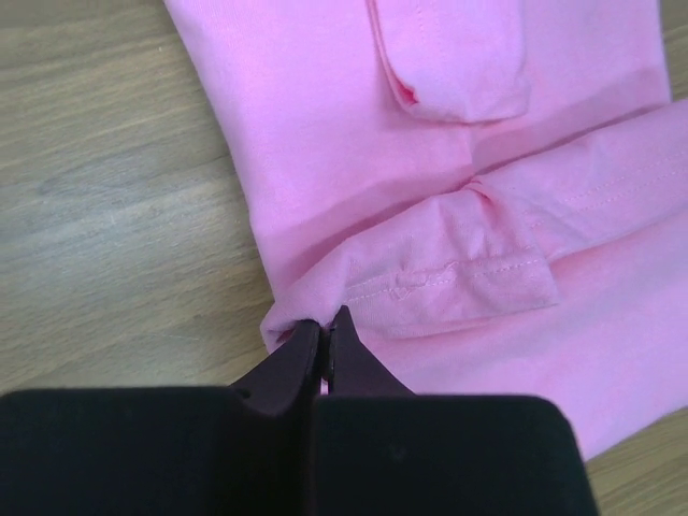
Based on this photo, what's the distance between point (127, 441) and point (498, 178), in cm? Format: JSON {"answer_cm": 16}
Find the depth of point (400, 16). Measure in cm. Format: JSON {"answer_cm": 16}
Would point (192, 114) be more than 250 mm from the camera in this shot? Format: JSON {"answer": false}
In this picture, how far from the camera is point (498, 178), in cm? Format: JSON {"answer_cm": 17}
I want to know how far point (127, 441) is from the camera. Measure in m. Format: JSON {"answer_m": 0.03}
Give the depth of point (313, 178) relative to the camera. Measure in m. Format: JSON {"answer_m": 0.17}
